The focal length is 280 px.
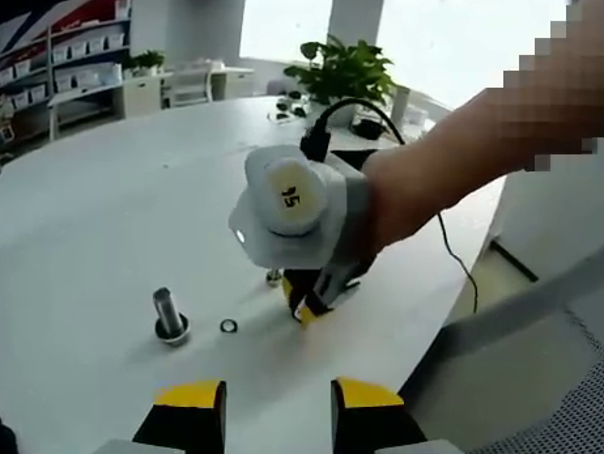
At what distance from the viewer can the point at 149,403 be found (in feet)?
0.606

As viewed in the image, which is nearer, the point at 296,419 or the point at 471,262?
the point at 296,419

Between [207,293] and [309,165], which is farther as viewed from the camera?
[207,293]

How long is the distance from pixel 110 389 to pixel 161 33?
5.927m

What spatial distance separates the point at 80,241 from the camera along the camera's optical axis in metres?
0.330

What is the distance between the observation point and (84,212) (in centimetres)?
38.7

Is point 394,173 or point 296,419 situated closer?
point 394,173

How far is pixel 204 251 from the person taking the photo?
14.15 inches

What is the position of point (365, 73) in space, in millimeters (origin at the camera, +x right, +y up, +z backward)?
(239, 555, -875)

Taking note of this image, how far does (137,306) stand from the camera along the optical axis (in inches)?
10.52

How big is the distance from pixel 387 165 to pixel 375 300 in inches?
8.35

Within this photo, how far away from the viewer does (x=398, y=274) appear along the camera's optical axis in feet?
1.276

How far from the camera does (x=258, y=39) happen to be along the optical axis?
352.5 centimetres

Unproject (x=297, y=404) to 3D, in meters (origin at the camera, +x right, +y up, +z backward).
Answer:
(-0.001, -0.162, -0.217)

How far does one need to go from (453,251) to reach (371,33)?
9.153 ft

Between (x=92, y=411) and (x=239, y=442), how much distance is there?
0.146 m

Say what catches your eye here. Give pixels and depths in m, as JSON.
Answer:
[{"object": "large stud", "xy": [169, 315], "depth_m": 0.219}, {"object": "loose washer", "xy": [229, 327], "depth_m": 0.273}]

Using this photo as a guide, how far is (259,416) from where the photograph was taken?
0.201m
